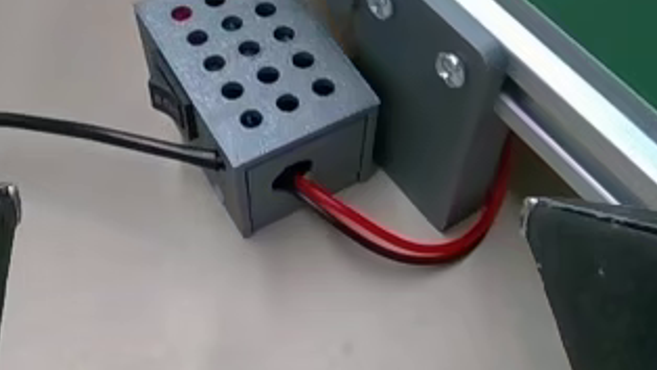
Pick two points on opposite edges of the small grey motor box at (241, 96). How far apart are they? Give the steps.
Physical span ≈ 4.3 cm
Endpoints: (184, 136), (329, 37)
Apparent span = √((329 − 184)² + (136 − 37)²) = 176 px
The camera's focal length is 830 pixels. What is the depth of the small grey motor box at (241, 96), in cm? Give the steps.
Depth = focal length × physical span / apparent span = 830 × 4.3 / 176 = 20.3 cm
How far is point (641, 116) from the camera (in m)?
0.14
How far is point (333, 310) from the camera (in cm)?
19.7
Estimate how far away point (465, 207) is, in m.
0.20
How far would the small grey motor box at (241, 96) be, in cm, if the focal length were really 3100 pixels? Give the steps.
Depth = focal length × physical span / apparent span = 3100 × 4.3 / 176 = 75.7 cm
